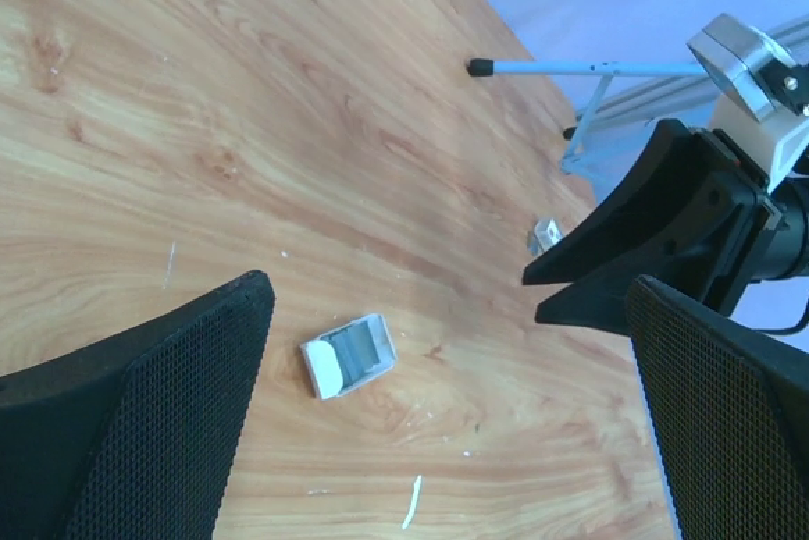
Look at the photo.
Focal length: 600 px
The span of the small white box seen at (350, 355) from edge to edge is 3.4 centimeters.
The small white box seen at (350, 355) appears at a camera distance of 32.5 centimeters.
